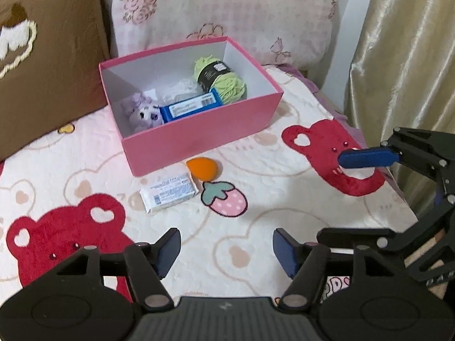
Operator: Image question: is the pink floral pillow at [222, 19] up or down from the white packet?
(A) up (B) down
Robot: (A) up
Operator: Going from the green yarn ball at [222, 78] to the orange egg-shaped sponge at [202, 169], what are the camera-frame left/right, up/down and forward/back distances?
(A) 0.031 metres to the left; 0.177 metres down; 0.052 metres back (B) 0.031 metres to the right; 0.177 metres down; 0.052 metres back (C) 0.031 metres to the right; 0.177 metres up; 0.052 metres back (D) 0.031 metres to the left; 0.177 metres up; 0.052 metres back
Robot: (A) 0.031 metres to the left; 0.177 metres down; 0.052 metres back
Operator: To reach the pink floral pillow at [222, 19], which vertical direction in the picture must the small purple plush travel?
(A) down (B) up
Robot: (B) up
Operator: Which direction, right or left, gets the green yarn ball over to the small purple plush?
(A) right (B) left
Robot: (B) left
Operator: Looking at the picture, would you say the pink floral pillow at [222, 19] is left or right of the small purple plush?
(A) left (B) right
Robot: (B) right
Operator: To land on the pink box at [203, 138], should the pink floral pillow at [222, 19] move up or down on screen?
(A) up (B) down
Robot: (B) down
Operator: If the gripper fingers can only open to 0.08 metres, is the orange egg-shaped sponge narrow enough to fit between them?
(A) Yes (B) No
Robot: (A) Yes
